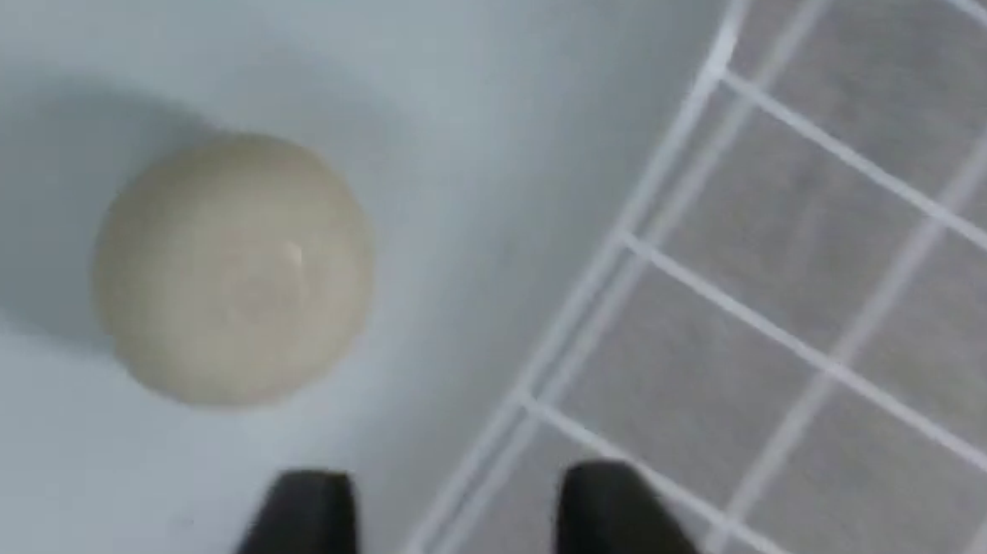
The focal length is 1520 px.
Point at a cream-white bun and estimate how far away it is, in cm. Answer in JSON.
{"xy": [231, 266], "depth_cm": 26.1}
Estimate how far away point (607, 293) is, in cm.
30.4
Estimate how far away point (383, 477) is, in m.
0.296
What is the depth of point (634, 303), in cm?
30.4
